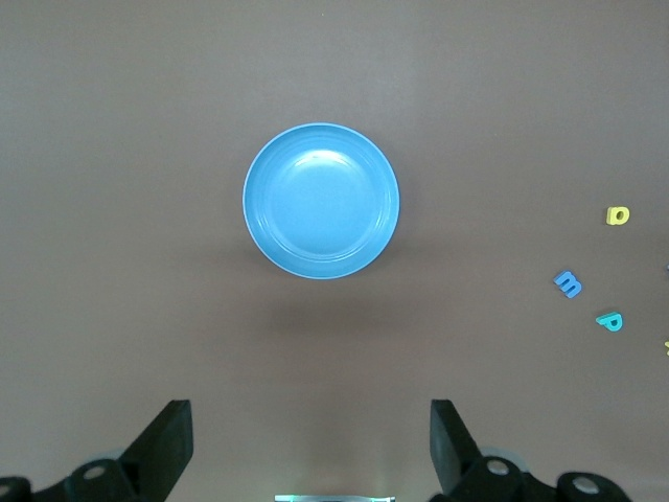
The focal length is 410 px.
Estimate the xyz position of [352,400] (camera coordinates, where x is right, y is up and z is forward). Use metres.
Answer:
(0.022, -0.216, 0.605)

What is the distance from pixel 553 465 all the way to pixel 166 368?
617 millimetres

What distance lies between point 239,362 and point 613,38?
644 mm

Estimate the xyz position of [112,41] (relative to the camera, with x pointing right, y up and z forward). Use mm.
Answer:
(-274, 260, 488)

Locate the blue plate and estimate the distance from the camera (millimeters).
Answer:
(320,201), 531 millimeters

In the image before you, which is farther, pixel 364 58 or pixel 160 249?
pixel 160 249

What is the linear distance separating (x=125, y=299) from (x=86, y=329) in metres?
0.079

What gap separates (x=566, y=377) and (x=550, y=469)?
0.163 m

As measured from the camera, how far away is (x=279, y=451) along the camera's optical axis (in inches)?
24.66

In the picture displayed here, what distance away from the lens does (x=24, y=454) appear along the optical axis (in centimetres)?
62.7

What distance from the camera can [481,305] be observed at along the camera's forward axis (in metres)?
0.570

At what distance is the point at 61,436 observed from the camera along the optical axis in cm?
62.0

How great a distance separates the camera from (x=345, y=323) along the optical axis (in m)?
0.576

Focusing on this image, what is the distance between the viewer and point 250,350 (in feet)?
1.921

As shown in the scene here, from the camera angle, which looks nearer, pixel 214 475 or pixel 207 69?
pixel 207 69

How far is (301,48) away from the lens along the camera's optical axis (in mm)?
491

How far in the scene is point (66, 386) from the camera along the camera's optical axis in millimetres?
599

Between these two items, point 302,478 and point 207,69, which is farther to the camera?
point 302,478
